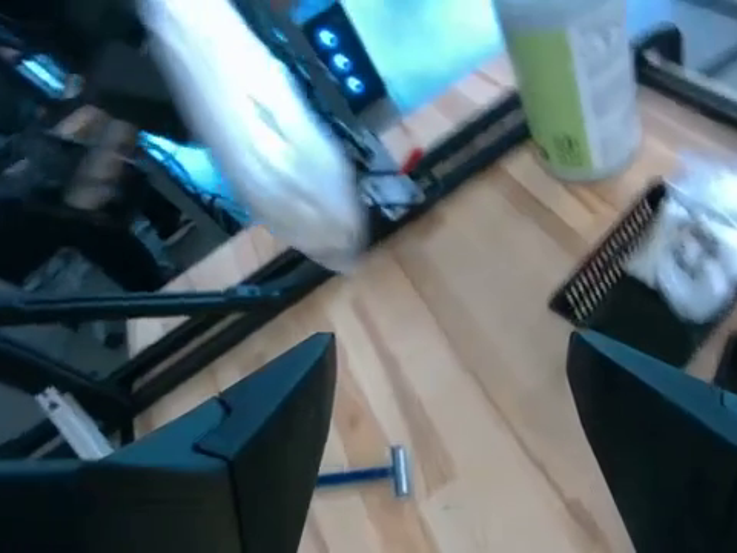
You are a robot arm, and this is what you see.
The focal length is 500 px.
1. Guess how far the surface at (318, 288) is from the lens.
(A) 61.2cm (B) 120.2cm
(A) 61.2cm
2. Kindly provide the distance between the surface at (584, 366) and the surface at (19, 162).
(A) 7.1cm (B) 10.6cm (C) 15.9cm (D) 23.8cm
(D) 23.8cm
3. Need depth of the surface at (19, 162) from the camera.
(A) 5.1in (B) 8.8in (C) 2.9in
(B) 8.8in
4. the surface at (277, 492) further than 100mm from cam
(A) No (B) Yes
(A) No
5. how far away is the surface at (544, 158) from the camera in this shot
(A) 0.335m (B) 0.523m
(B) 0.523m
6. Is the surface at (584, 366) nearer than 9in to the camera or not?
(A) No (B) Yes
(B) Yes
